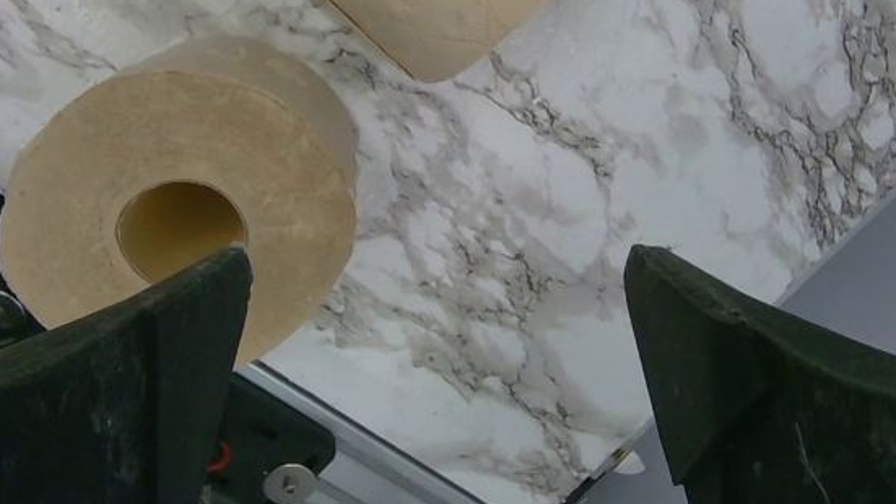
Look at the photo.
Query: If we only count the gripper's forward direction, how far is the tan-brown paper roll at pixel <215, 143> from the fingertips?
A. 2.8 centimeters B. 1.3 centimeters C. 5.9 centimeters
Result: C.
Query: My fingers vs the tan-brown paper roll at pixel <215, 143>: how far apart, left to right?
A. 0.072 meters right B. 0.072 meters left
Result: B.
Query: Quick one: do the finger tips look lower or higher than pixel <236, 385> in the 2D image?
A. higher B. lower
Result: A.
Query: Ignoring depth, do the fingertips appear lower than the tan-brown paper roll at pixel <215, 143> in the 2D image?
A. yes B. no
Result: A.
